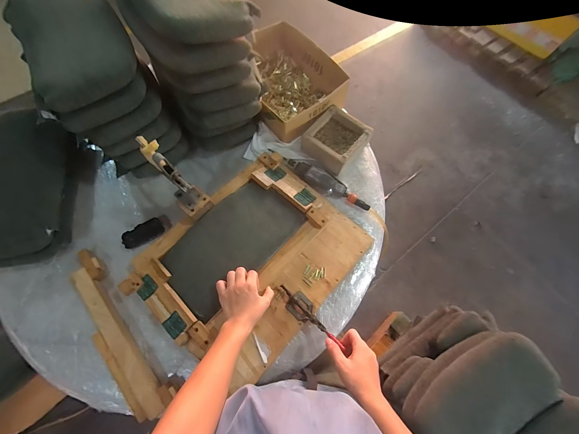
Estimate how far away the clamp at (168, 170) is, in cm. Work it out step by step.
Opposite edges: (136, 136), (198, 205)
Physical size ≈ 20.0 cm
Size in pixels = sqrt((198 - 136)^2 + (205 - 136)^2) = 93 px
Focal length ≈ 250 px
Distance = focal length * physical size / size in pixels = 250 * 20.0 / 93 = 53.8 cm
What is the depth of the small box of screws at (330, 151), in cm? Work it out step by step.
Opposite edges: (352, 116), (318, 162)
Physical size ≈ 18.0 cm
Size in pixels = sqrt((352 - 318)^2 + (162 - 116)^2) = 57 px
Distance = focal length * physical size / size in pixels = 250 * 18.0 / 57 = 78.9 cm
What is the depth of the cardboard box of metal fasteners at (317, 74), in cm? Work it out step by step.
Opposite edges: (285, 21), (285, 142)
Physical size ≈ 40.8 cm
Size in pixels = 142 - 21 = 121 px
Distance = focal length * physical size / size in pixels = 250 * 40.8 / 121 = 84.3 cm
